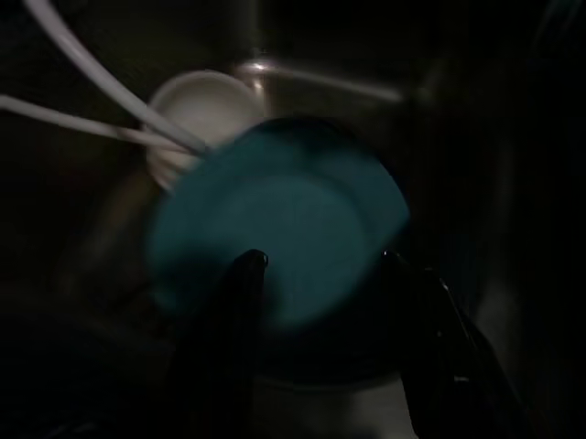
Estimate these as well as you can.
Prompt: Along the viewing direction, how far away is pixel (x=232, y=216)? (Unit: centimeters)
Response: About 23.5 cm

Prompt: Which is closest to the camera between pixel (x=281, y=87) and pixel (x=356, y=208)?
Response: Pixel (x=356, y=208)

Prompt: Could you estimate how far the bowl at (x=285, y=219) is from the camera? (Unit: centimeters)
Response: About 23.0 cm

Prompt: What depth does the camera see pixel (x=290, y=174) at? (Unit: centimeters)
Response: About 24.5 cm

Prompt: How far away from the viewer does pixel (x=359, y=208) sit? (Unit: centimeters)
Response: About 22.9 cm

